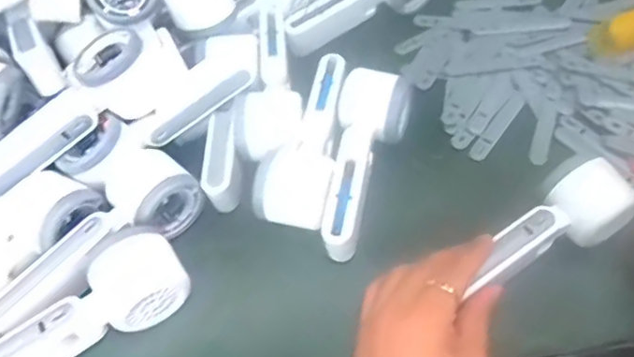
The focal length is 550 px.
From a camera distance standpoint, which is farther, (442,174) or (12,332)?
(442,174)

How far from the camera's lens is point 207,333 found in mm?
435

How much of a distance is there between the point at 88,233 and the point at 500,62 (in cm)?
38.7

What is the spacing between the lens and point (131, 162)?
45.4cm

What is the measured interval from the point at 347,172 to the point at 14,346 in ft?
0.859

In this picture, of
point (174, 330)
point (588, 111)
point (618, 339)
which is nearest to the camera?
point (618, 339)

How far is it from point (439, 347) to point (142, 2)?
37.4cm

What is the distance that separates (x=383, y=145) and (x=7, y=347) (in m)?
0.311

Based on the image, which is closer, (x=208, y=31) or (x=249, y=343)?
(x=249, y=343)

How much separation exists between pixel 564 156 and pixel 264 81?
270mm

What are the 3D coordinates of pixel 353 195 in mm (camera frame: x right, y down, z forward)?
(28, 13, 420)

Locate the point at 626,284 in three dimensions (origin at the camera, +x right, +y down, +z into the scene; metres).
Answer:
(0.228, 0.078, 0.390)

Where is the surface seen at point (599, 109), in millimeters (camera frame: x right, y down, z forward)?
(256, -62, 475)

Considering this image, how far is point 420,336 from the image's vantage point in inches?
12.81

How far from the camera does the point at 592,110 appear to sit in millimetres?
475

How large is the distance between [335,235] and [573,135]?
0.237m

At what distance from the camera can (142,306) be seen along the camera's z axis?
1.293 ft

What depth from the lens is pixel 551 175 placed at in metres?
0.450

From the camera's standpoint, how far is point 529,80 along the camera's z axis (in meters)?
0.505

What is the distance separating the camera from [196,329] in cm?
43.4

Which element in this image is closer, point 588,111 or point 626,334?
point 626,334

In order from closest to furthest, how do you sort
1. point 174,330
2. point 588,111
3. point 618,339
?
1. point 618,339
2. point 174,330
3. point 588,111

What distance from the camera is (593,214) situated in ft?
1.265
